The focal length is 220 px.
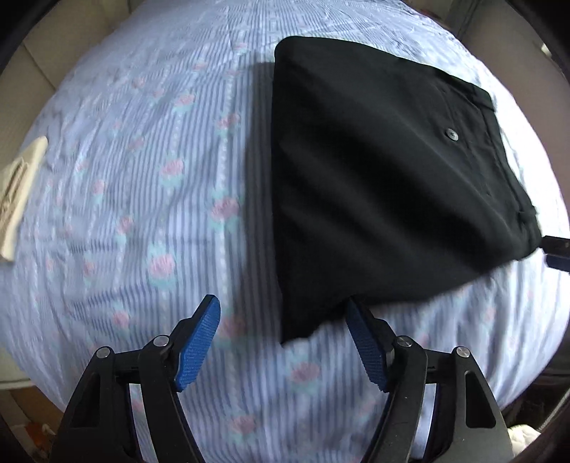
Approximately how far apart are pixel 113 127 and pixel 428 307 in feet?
1.118

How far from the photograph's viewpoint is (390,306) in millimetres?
126

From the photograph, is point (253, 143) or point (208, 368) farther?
point (253, 143)

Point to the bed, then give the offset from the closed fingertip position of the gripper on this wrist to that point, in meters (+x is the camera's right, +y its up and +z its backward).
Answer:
(143, 178), offset (-0.113, 0.087, -0.017)

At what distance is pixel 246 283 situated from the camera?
0.128 metres

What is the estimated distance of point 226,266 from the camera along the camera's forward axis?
13.0 centimetres

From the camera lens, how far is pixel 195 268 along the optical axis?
0.129m

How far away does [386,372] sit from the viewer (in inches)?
2.40

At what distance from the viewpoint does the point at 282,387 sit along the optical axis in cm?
11.4

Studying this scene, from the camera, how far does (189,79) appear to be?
17.9 centimetres

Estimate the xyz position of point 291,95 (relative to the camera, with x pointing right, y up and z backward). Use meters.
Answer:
(0.007, 0.107, -0.135)

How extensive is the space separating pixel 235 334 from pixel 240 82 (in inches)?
8.52

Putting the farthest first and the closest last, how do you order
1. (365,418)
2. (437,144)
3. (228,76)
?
(228,76)
(437,144)
(365,418)

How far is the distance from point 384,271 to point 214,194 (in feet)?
0.388

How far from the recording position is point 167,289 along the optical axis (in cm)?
12.6

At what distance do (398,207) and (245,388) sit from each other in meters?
0.148

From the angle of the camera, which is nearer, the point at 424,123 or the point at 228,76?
the point at 424,123

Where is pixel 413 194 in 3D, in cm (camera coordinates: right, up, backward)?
(8.3, 3.0, -11.9)
